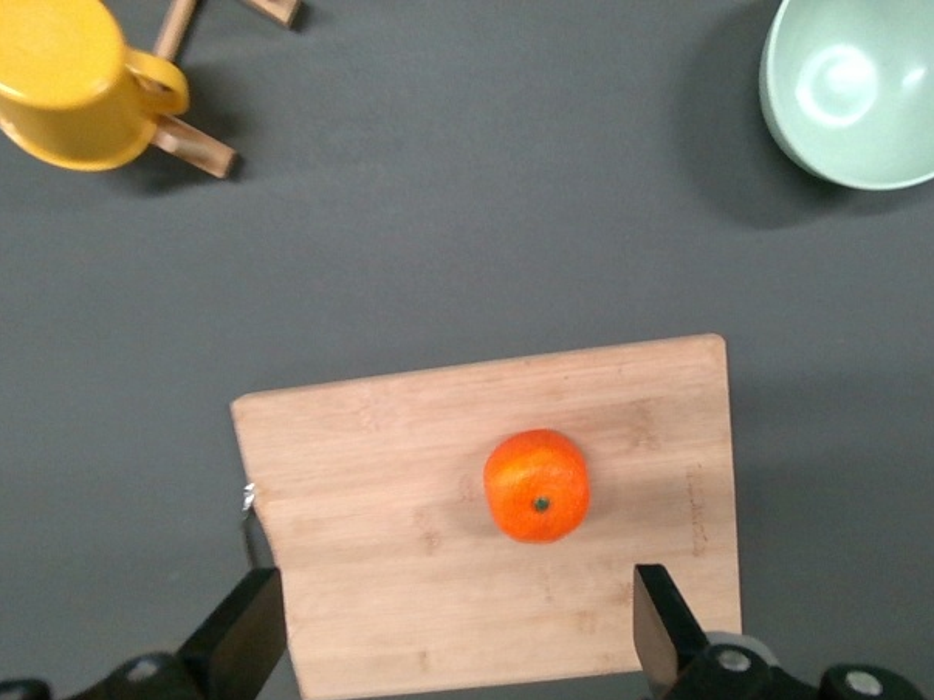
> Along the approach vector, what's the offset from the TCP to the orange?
18.8 cm
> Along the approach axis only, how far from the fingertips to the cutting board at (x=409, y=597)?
25.6 cm
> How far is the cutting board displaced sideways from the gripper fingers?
5.4 cm to the left
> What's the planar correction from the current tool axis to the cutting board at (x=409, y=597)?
5.4 cm to the left, 11.8 cm down
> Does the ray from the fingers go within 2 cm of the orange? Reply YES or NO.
NO
